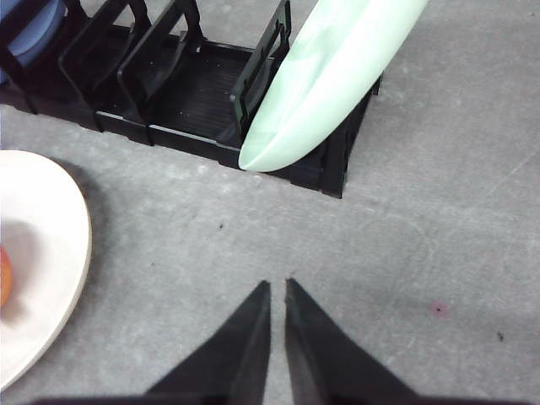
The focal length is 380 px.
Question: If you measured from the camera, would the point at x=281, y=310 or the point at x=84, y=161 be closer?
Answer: the point at x=281, y=310

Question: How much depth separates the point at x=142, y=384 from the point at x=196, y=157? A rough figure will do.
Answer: 77 mm

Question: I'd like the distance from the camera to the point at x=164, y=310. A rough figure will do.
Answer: 262 mm

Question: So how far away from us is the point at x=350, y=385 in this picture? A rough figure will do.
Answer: 69 mm

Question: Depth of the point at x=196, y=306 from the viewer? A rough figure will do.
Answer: 260 mm

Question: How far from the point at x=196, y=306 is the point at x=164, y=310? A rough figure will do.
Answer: 22 mm

